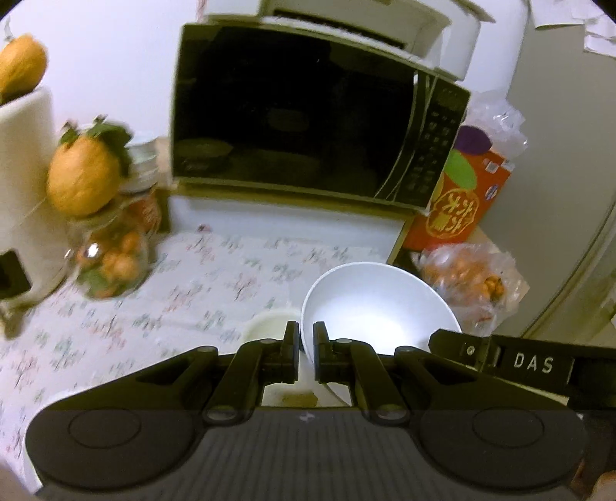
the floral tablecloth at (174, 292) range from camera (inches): 15.3
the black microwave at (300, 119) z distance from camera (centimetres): 37.2
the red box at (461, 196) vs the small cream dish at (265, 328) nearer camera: small cream dish
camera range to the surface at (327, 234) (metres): 0.575
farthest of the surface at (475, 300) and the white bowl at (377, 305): surface at (475, 300)
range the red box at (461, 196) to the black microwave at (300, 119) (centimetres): 51.3
